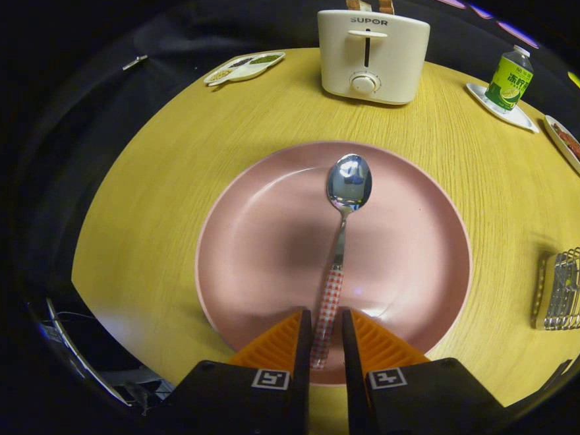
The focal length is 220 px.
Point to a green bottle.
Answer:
[509, 79]

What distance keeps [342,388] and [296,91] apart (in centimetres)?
40.1

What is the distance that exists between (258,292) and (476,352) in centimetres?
20.0

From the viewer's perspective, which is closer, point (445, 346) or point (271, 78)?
point (445, 346)

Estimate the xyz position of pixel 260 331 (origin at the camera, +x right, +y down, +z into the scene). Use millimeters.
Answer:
(-26, 95, 137)

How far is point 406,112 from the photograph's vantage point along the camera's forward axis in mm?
218

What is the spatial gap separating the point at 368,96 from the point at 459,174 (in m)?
0.151

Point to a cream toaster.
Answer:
(373, 55)

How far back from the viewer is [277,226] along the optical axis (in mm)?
172

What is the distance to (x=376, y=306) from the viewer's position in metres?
0.132

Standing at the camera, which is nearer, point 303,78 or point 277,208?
point 277,208

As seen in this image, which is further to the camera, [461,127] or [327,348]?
[461,127]

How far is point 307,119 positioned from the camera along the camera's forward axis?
23.6 cm

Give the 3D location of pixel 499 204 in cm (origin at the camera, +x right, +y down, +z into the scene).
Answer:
(20.8, -2.1, 14.1)

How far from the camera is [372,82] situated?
18.4 centimetres

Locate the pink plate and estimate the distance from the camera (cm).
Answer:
(258, 249), 16.7 cm

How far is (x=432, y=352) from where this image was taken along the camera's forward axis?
0.109 meters

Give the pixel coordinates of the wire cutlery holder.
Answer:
(574, 289)

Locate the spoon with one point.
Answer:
(342, 223)

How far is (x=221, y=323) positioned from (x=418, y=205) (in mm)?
185

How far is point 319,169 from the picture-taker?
0.183 metres

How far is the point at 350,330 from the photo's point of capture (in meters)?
0.103

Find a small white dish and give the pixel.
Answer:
(518, 117)
